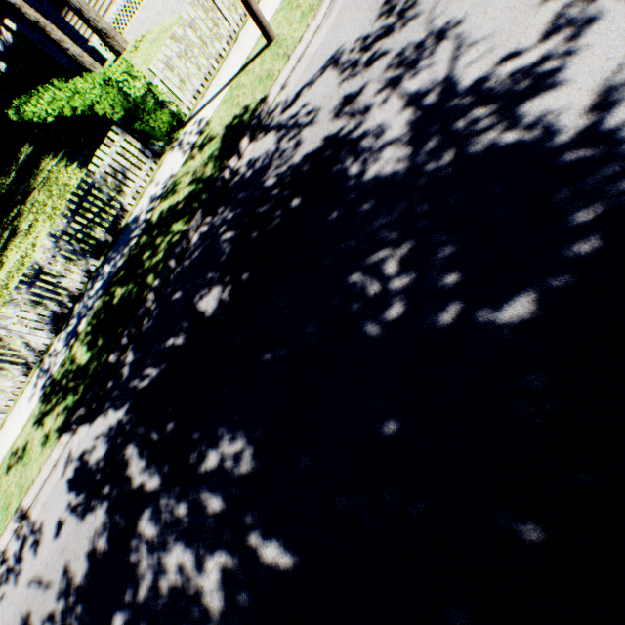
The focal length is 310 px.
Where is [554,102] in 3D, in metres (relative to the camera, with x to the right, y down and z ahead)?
(2.54, -2.21, 3.28)

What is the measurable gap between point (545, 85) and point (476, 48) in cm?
127

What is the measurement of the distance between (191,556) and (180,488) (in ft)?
2.64

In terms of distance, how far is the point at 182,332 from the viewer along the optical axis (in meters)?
5.50

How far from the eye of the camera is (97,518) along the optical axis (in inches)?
198

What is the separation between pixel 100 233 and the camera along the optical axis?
8328mm

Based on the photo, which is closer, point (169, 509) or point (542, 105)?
point (542, 105)

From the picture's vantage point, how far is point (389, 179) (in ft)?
13.6

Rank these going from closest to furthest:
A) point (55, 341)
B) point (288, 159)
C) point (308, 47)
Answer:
1. point (288, 159)
2. point (308, 47)
3. point (55, 341)

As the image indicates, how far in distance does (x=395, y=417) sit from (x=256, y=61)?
27.8 ft

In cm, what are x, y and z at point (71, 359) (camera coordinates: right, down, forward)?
(-564, 111, 732)

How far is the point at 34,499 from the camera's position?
6293mm

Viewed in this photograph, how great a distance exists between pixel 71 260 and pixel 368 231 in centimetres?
811

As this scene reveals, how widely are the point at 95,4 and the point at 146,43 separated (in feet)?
22.4

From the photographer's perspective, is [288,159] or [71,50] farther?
[71,50]

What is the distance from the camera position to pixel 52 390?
289 inches

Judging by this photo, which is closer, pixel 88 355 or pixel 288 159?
pixel 288 159

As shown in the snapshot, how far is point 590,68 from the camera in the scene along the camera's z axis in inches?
126

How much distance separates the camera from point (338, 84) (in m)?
5.48

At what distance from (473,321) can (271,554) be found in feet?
10.4

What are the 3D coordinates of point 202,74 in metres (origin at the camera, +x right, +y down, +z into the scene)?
(-3.00, -6.50, 8.54)

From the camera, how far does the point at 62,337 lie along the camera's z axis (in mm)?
8109

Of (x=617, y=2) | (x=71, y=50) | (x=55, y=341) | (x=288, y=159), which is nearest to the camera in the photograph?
(x=617, y=2)
